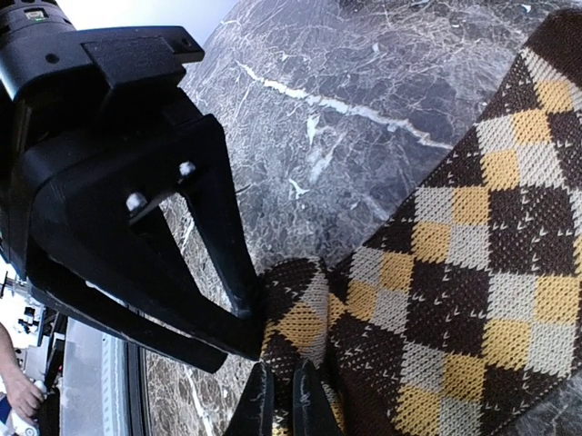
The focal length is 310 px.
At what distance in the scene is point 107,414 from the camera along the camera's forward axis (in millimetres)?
232

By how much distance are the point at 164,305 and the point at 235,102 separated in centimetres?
22.1

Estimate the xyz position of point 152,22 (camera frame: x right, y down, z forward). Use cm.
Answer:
(-25.3, -37.9, 48.4)

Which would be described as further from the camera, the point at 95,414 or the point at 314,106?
the point at 95,414

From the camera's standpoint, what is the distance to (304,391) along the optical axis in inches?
2.91

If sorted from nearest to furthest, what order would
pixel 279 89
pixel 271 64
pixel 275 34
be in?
1. pixel 279 89
2. pixel 271 64
3. pixel 275 34

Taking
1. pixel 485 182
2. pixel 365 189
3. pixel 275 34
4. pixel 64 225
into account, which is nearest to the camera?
pixel 64 225

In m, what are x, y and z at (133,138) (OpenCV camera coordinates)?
(-0.037, -0.020, 0.069)

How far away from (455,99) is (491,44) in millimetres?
32

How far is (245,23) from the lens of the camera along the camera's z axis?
345 mm

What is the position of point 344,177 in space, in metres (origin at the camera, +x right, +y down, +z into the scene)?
(0.026, -0.017, 0.129)

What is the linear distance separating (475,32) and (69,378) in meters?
0.681

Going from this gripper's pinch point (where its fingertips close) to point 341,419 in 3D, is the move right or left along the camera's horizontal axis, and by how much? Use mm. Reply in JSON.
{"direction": "right", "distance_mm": 18}

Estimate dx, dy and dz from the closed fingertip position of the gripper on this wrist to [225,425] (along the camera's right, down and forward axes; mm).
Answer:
(-28, 48, 32)

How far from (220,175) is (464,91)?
0.308 feet

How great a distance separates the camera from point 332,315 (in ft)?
0.335

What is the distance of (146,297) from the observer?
2.60 inches

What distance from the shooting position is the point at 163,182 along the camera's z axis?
76 millimetres

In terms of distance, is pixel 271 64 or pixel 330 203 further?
pixel 271 64

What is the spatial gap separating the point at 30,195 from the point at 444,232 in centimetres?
10.5

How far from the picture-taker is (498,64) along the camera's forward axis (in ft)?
0.288

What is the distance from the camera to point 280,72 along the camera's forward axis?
0.213 meters

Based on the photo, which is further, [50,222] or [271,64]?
[271,64]

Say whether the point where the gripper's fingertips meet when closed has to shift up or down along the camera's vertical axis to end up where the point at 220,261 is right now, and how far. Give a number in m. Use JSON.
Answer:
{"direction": "up", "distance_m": 0.038}

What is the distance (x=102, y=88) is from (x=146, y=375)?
218 mm

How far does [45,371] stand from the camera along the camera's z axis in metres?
0.634

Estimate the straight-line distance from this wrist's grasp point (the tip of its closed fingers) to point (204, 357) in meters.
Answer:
0.034
